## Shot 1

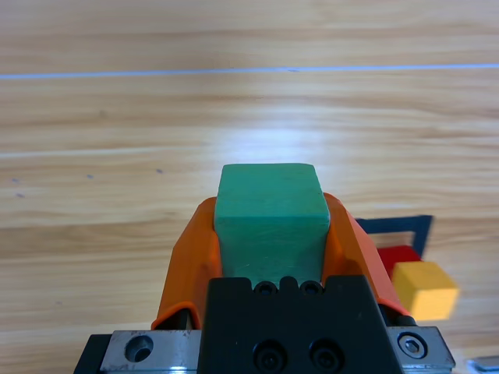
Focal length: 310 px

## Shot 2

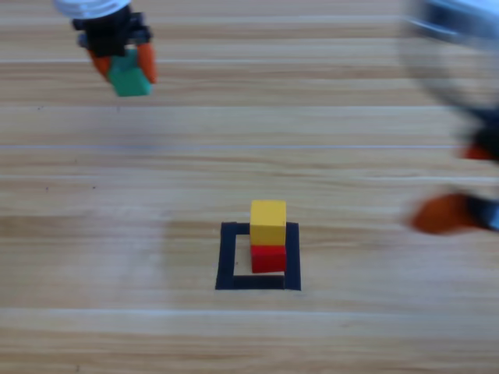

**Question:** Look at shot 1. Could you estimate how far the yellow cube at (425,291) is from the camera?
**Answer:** Its depth is about 27.6 centimetres.

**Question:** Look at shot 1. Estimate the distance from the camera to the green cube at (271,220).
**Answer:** 10.4 centimetres or so.

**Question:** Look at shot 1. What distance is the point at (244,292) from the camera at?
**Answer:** 7.5 centimetres or so.

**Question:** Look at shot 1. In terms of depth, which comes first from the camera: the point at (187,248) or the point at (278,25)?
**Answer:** The point at (187,248), it seems.

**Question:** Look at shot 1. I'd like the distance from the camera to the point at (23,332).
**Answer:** 36.6 centimetres.

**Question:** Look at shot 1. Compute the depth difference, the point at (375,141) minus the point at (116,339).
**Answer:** Looks like 22.4 centimetres.

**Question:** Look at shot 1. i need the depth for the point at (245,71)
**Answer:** Around 26.5 centimetres.

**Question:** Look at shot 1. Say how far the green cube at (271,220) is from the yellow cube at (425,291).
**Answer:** Looks like 24.4 centimetres.

